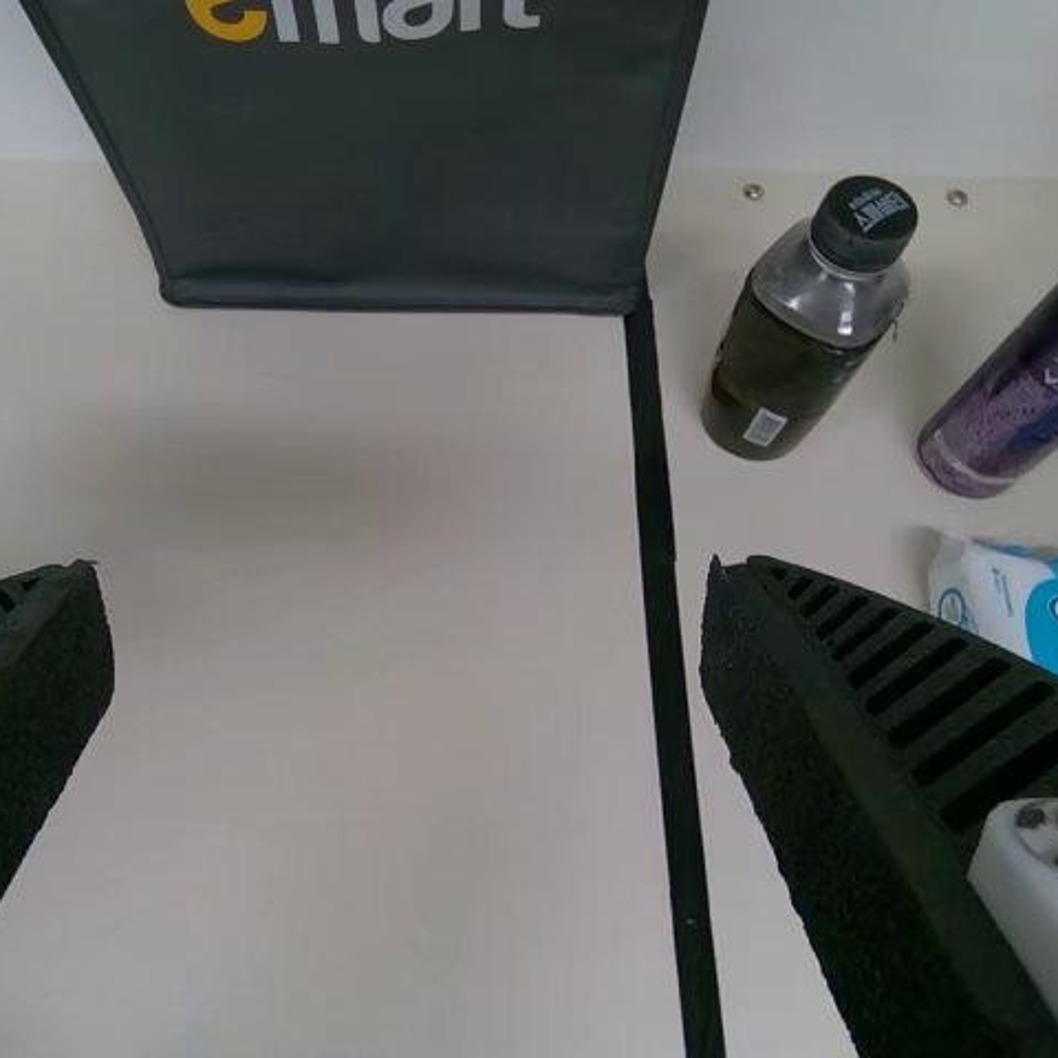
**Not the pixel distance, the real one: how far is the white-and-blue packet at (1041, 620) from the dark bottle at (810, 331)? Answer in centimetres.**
I'd say 17.4 centimetres.

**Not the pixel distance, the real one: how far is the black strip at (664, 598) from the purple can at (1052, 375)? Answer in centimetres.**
I'd say 21.0 centimetres.

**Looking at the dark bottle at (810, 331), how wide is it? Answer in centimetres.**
I'd say 6.9 centimetres.

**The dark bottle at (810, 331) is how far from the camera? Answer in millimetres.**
The camera is 399 millimetres from the dark bottle at (810, 331).

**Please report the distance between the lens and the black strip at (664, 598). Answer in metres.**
Depth: 0.465 metres.

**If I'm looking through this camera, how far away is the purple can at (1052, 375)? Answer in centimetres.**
About 39.8 centimetres from the camera.

